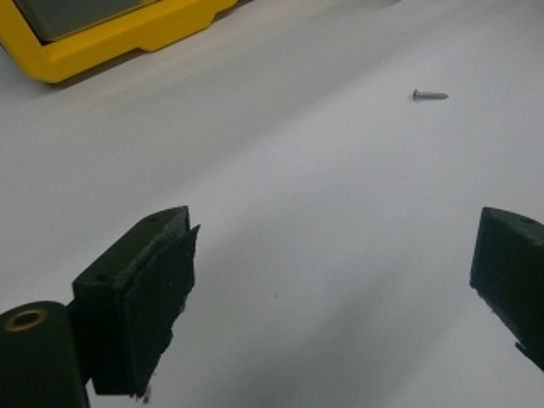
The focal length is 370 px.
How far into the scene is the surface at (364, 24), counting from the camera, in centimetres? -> I'd say 29.1cm.
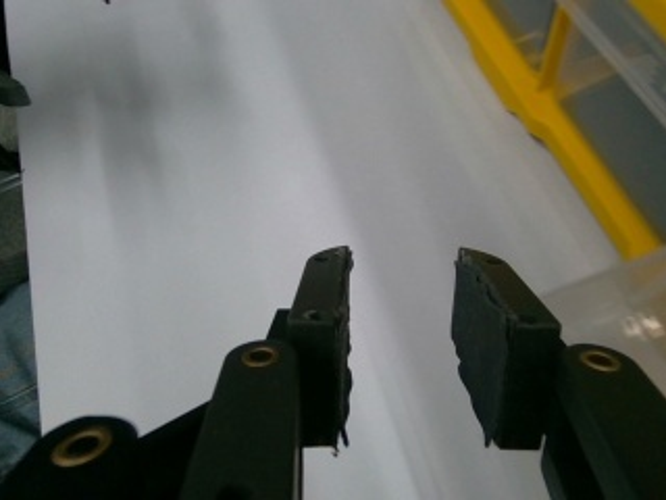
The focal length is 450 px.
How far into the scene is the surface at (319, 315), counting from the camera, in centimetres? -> I'd say 7.6cm.
